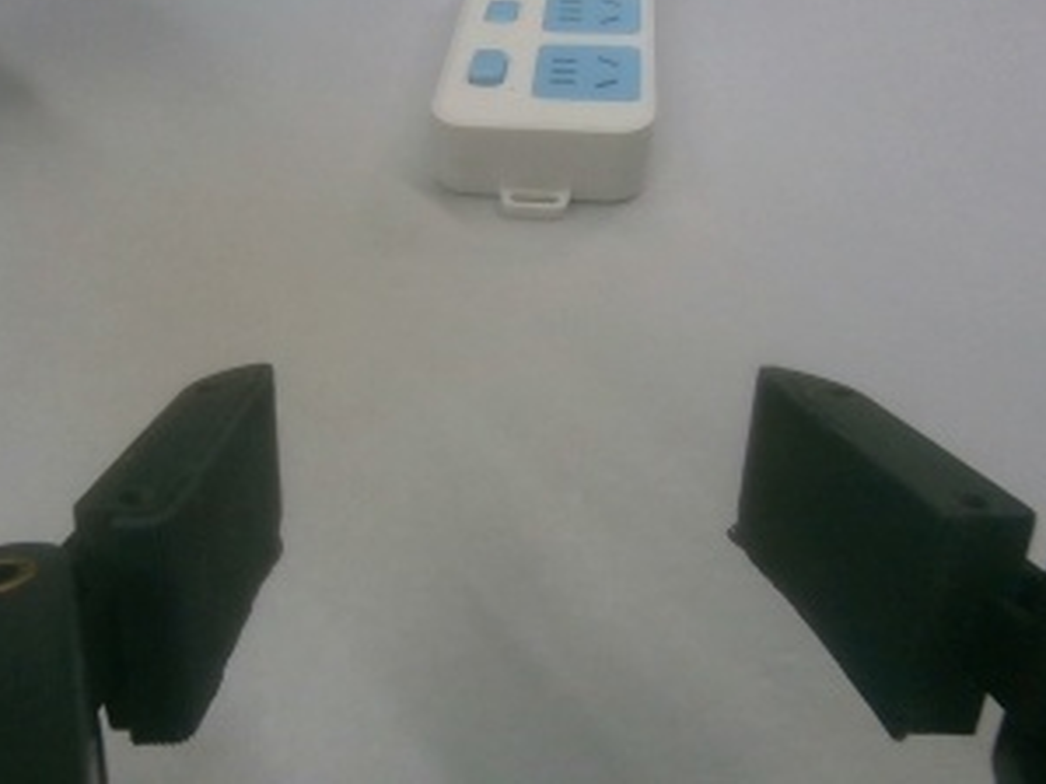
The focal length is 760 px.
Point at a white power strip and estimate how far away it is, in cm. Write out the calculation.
Location: (543, 96)
Edges: (442, 80), (652, 80)
Span in pixels = 652 − 442 = 210 px
Actual span ≈ 6.9 cm
Distance from the camera = focal length × actual span / span in pixels = 760 × 6.9 / 210 = 25.0 cm
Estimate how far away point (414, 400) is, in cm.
20.9
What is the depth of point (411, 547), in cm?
18.2
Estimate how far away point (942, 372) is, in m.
0.20
